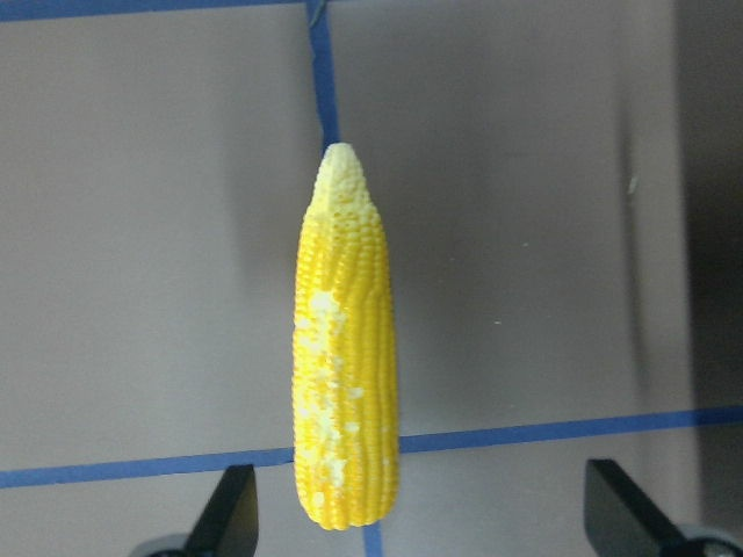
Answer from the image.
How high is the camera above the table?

It's 0.284 m up.

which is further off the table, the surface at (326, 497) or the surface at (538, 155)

It's the surface at (326, 497).

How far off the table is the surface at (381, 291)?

It's 0.038 m up.

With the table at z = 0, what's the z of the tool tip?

I'd estimate 0.135 m.

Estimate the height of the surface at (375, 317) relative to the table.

Its height is 0.043 m.

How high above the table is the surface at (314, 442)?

Its height is 0.047 m.

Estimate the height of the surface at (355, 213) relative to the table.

It's 0.039 m up.

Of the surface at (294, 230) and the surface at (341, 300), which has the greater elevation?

It's the surface at (341, 300).

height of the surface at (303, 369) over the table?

Its height is 0.042 m.

